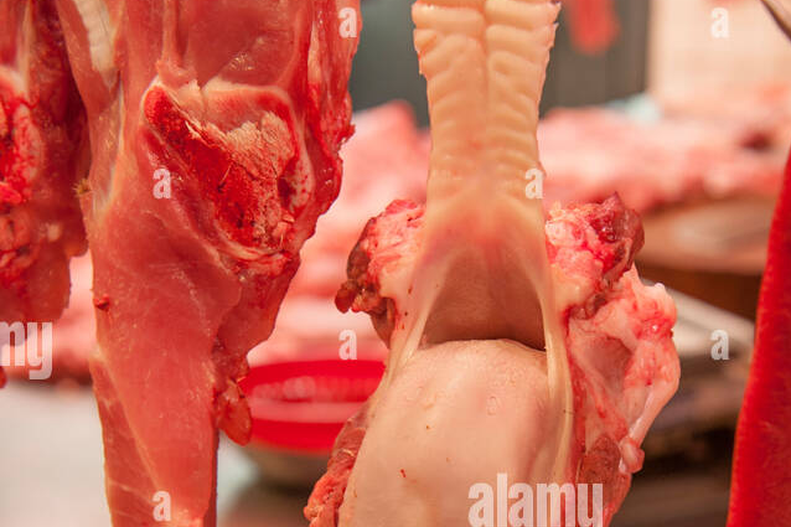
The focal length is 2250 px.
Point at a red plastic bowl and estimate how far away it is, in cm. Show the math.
Pixel: (308, 401)
Opposite edges: (251, 420), (382, 373)
Size in pixels = √((382 − 251)² + (420 − 373)²) = 139 px
True size ≈ 10.5 cm
Distance = focal length × true size ÷ size in pixels = 2250 × 10.5 ÷ 139 = 170.0 cm
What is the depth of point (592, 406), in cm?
73.1
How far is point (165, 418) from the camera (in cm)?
77.4
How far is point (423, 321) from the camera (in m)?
0.722
